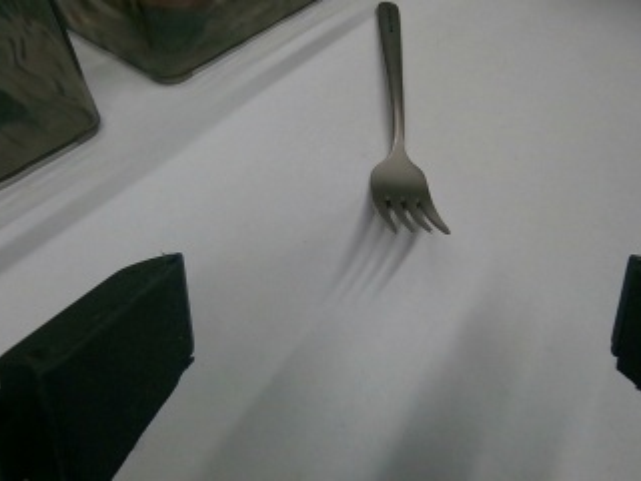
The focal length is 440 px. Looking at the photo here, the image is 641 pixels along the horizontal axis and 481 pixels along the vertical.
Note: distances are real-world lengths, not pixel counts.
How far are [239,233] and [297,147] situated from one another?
0.163 feet

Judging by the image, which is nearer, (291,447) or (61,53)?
(291,447)

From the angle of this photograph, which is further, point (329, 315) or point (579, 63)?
point (579, 63)

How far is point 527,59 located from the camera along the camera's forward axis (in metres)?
0.239

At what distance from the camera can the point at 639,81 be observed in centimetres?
23.5

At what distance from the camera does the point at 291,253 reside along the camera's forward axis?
153mm

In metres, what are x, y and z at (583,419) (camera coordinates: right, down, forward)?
(0.079, 0.054, 0.123)

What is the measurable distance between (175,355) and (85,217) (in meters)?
0.093

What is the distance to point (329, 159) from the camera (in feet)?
0.595

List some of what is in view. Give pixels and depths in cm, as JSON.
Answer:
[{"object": "table", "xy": [557, 151], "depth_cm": 19.4}]

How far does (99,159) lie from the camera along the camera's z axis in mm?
174

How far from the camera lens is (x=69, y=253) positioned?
14.8cm

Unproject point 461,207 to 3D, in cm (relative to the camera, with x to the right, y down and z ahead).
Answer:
(5.7, -1.3, 17.0)

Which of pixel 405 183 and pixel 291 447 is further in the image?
pixel 405 183

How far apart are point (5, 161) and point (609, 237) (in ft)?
0.746

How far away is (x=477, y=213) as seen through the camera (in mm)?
169

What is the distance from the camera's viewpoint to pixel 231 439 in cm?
11.7

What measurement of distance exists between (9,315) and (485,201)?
0.167 m
